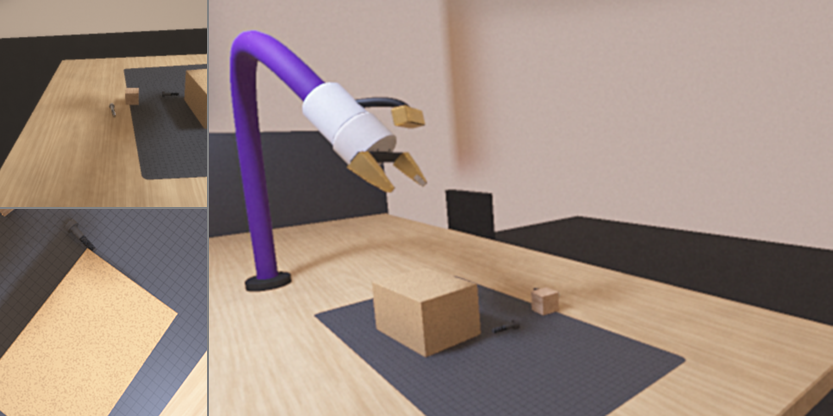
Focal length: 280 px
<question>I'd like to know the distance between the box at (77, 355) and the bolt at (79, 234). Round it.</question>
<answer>14cm</answer>
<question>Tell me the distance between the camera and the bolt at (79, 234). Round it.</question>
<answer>31cm</answer>
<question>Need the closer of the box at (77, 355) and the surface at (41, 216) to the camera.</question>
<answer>The box at (77, 355)</answer>
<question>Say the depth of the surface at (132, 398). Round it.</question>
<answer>30cm</answer>
